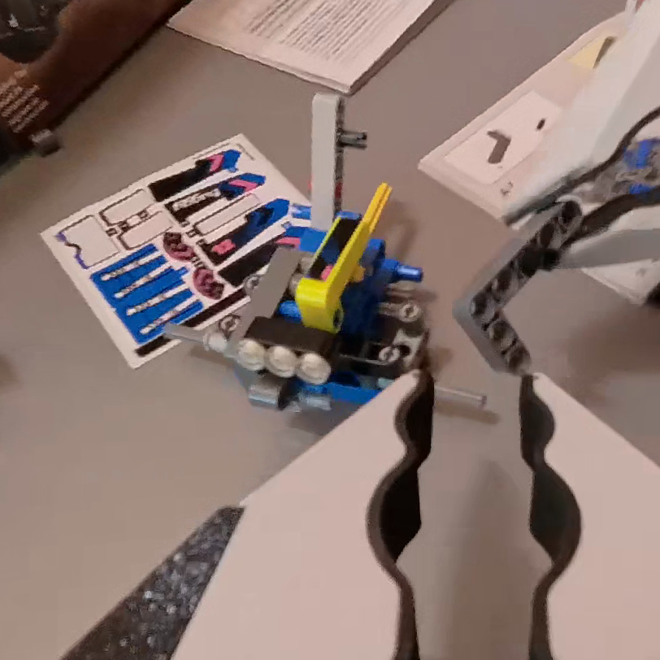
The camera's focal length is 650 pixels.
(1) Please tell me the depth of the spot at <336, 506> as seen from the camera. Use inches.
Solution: 3.7 inches, roughly.
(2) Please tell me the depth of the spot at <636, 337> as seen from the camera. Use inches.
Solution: 7.8 inches, roughly.
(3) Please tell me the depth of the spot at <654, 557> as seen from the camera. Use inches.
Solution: 3.0 inches, roughly.
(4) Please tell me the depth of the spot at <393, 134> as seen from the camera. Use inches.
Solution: 11.1 inches, roughly.
